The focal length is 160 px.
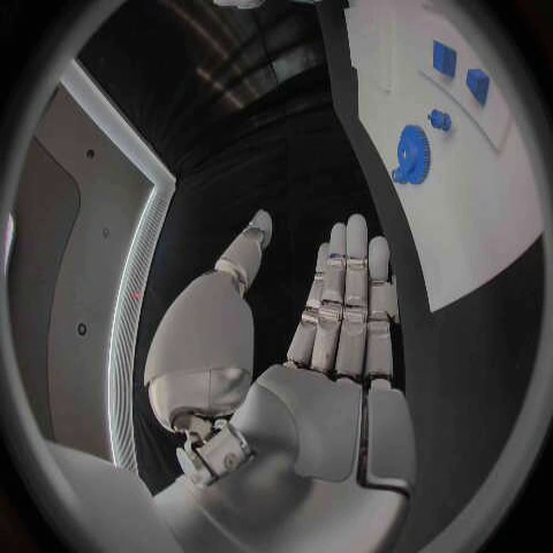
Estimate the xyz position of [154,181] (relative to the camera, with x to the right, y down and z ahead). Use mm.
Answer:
(-1336, -829, 1250)

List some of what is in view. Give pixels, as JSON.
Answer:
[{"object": "gear", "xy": [410, 153]}]

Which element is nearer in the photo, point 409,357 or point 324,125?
point 409,357

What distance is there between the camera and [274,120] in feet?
3.668

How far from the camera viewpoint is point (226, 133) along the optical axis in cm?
126.8

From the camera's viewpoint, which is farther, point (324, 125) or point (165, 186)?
point (165, 186)

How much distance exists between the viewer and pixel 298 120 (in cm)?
105.0

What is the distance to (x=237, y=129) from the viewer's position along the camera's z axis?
4.063 ft

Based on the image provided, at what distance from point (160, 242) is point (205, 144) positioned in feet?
3.118

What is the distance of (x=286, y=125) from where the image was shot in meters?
1.086

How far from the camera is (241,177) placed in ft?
3.460

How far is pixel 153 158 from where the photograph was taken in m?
1.228

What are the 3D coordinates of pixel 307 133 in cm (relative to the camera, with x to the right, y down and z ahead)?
(21.5, -86.1, 96.3)

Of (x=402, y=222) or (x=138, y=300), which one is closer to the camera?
(x=402, y=222)

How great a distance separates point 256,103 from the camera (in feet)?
3.347

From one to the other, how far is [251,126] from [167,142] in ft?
3.172

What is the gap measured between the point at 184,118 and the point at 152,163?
1.981 feet

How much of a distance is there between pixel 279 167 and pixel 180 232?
2.994 ft
